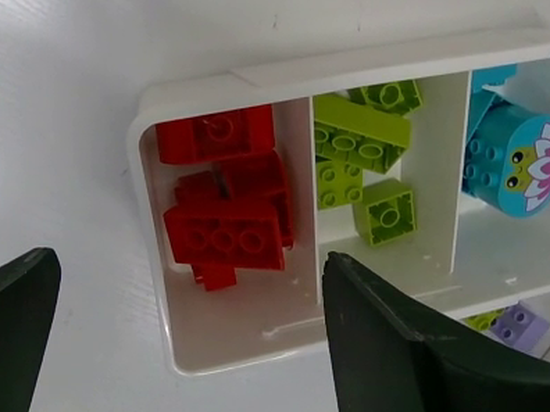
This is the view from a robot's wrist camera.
- In a straight line, how far is the lilac brick at 517,328 from the fingertips? (Unit: mm) Just the number.
= 366
- How far to go forward till I'm level with the small curved lime green brick at 385,211? (Unit: mm) Just the number.
= 130
- The small curved lime green brick at 385,211 left of the gripper?
= Nope
